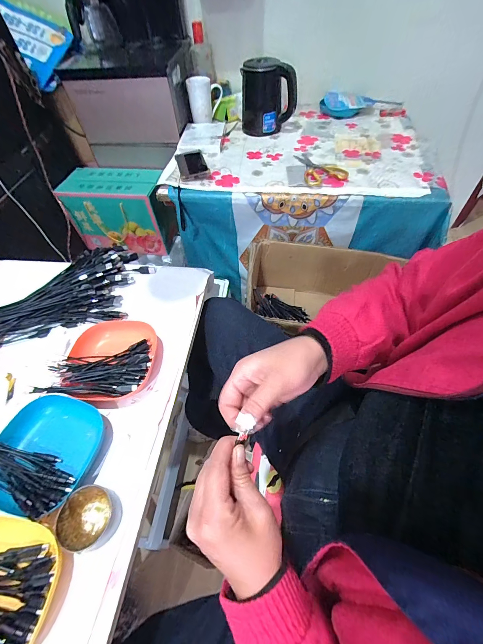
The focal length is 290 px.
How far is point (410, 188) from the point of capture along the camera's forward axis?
2.298 feet

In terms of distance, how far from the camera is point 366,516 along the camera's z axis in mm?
225

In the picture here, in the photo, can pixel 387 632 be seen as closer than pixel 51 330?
Yes

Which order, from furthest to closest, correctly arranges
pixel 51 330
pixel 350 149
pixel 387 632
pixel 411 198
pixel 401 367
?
pixel 350 149, pixel 411 198, pixel 51 330, pixel 401 367, pixel 387 632

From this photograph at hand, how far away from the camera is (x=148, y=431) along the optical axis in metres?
0.40

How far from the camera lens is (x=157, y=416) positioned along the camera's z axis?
1.356 feet

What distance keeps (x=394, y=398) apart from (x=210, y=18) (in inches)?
43.69

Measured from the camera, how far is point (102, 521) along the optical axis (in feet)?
1.13

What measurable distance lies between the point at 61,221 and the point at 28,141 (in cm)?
22.8

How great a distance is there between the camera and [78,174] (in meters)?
0.97

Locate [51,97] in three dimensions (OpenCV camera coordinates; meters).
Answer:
(-0.582, -0.688, 0.875)

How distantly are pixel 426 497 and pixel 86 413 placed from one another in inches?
16.34

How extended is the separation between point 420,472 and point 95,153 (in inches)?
46.59

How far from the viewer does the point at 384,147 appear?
81.5 cm

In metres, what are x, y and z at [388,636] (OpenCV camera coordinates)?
(0.091, 0.194, 0.176)

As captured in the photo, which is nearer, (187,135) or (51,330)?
(51,330)

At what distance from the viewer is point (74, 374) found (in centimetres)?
42.5

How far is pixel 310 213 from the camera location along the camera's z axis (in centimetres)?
73.3

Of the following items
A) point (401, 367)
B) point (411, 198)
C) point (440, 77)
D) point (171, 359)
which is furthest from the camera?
point (440, 77)

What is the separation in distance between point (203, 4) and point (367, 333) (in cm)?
105.2

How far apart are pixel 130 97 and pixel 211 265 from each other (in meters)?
0.52

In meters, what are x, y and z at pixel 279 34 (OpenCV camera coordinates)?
(0.099, -0.747, 0.741)

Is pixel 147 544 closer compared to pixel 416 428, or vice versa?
pixel 416 428
